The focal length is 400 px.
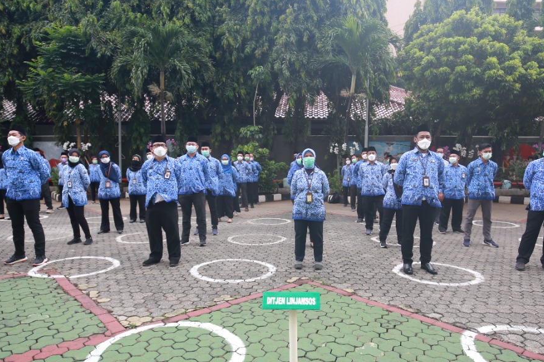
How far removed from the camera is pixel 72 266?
669cm

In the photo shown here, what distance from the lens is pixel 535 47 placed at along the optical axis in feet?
50.3

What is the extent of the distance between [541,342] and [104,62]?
776 inches

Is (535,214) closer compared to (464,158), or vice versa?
(535,214)

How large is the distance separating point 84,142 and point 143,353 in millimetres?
18161

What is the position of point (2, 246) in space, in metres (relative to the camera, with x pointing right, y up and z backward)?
(-5.55, -1.35, -8.42)

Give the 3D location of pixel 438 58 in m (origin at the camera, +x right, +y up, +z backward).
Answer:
(6.59, 4.87, -15.94)

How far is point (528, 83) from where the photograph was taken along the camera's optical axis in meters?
14.7

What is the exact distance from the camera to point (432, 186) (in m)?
5.92

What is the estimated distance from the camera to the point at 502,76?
14284 millimetres

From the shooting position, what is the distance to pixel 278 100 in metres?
20.8

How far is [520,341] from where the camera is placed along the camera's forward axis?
378 cm

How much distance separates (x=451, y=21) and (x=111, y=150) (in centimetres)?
1716

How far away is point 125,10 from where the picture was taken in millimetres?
18591

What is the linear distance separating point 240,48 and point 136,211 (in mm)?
10511

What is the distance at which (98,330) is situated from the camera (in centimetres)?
411

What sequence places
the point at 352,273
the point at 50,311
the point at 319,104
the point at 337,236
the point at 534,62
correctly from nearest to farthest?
the point at 50,311
the point at 352,273
the point at 337,236
the point at 534,62
the point at 319,104

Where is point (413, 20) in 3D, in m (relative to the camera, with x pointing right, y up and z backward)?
(7.84, 8.86, -22.33)

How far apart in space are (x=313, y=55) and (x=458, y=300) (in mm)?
14827

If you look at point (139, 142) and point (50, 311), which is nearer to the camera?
point (50, 311)

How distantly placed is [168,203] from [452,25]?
15330mm

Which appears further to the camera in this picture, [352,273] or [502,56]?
[502,56]

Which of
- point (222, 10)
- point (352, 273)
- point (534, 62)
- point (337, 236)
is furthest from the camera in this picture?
point (222, 10)
